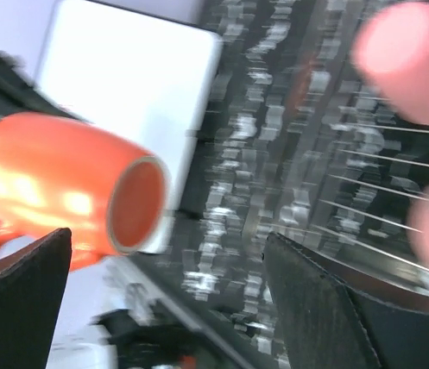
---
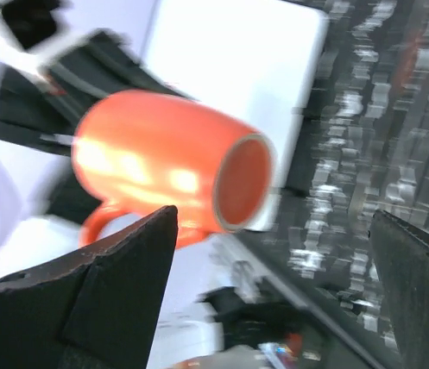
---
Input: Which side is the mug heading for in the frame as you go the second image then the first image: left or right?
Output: left
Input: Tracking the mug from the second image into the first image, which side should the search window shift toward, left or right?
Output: left
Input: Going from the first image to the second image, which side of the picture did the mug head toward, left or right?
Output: right
